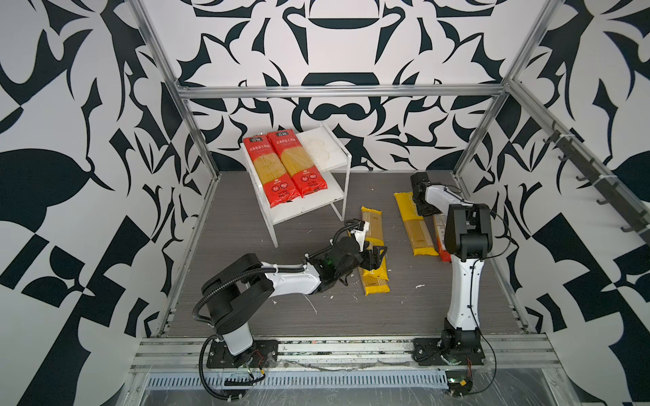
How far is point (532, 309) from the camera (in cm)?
84.1
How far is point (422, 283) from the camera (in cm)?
89.4
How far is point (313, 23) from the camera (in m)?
0.801
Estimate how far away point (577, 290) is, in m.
0.712
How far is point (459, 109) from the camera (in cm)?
105.2
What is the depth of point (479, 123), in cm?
107.9
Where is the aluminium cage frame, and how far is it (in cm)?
(630, 198), 56.0 cm
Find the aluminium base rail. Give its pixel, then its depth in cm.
(152, 354), 76.5 cm
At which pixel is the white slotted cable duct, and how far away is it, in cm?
(405, 379), 71.8 cm
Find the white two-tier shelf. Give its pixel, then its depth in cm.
(332, 157), 81.6 cm
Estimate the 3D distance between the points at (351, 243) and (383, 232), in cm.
38.1
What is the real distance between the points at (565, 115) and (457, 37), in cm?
40.1
